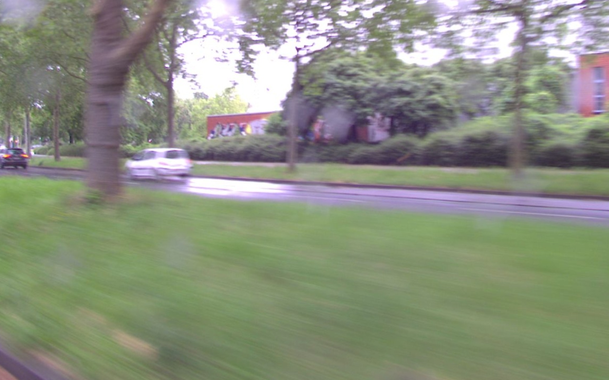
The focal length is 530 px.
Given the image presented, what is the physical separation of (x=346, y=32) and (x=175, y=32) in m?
12.0

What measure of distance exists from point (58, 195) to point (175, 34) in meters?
23.2

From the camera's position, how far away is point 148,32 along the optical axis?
8.93 m

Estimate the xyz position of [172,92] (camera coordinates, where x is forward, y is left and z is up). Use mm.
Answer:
(31085, 7829, 5662)

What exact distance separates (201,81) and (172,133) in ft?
17.8

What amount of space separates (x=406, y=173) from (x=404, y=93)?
11.2m

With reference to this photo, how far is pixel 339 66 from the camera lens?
32239 millimetres

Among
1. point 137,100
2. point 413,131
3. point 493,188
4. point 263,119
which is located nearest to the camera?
point 493,188

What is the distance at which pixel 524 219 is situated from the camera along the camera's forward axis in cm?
629

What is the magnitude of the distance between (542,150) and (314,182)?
10489 mm

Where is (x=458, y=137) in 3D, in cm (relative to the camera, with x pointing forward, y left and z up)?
(2558, -755, 252)

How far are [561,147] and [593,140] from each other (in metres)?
1.24

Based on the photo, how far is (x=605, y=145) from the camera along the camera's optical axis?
68.1 feet

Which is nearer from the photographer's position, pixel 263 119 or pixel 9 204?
pixel 9 204

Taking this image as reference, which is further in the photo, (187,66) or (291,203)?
(187,66)

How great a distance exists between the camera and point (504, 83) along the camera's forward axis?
104ft

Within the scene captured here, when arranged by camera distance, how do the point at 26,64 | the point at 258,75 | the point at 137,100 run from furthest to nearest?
the point at 137,100 → the point at 26,64 → the point at 258,75

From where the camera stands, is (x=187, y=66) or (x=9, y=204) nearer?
(x=9, y=204)

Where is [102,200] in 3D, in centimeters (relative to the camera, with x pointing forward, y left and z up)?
(869, 328, -16)

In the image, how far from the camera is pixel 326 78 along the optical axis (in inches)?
1263

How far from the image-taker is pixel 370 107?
101ft

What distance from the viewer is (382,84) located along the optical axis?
30640 millimetres

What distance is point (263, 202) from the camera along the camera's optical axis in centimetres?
875
